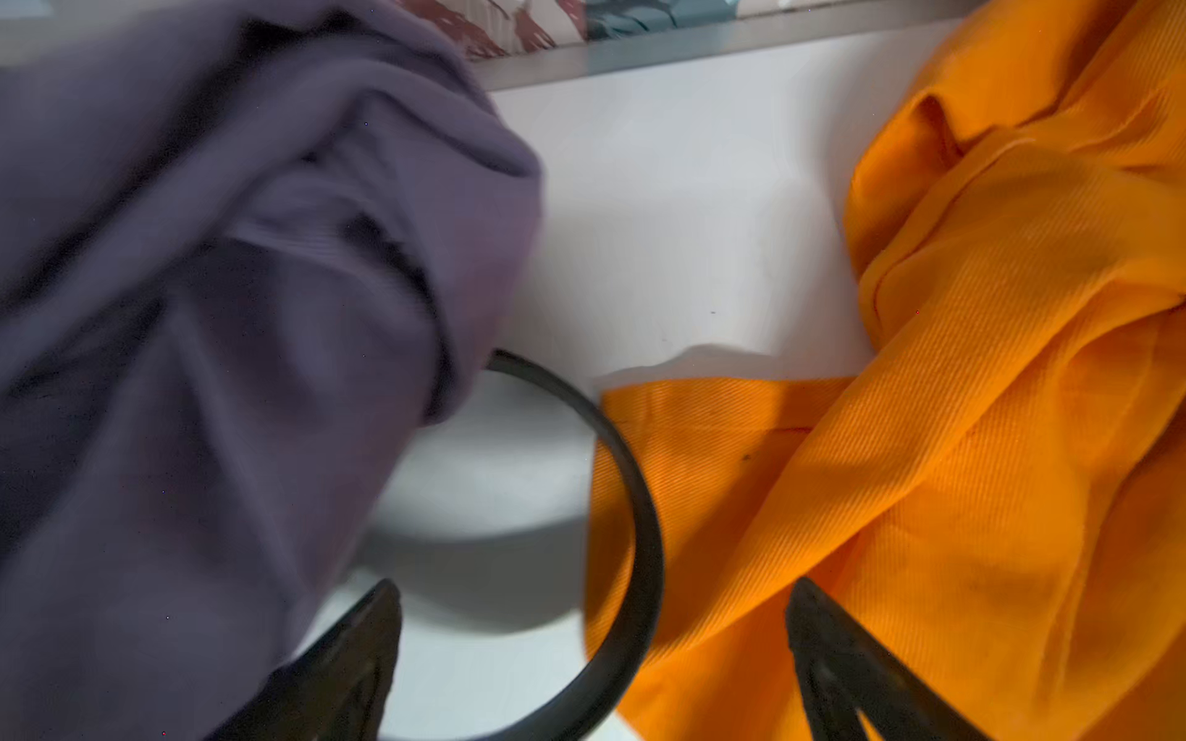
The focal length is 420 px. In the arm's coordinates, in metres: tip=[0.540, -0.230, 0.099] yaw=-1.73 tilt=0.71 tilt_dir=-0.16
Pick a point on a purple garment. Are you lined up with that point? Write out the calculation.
Purple garment: pixel (269, 183)
Going straight down, the gripper lands at: (590, 541)
Error right in the picture ≈ -0.075 m
Error up in the picture ≈ 0.088 m
Picture right, in the arm's axes = (cos(yaw), sin(yaw)) = (cos(-1.73), sin(-1.73)) = (-0.159, -0.987)
Picture up, in the arm's axes = (-sin(yaw), cos(yaw)) = (0.987, -0.159)
Move = error right × picture right + error up × picture up = -0.075 × (-0.159, -0.987) + 0.088 × (0.987, -0.159) = (0.099, 0.060) m
New position = tip + move = (0.540, -0.230) + (0.099, 0.060) = (0.639, -0.170) m
Distance to move = √(0.099² + 0.060²) = 0.116 m
Lined up (within 0.02 m)? 0.116 ≥ 0.02, so no
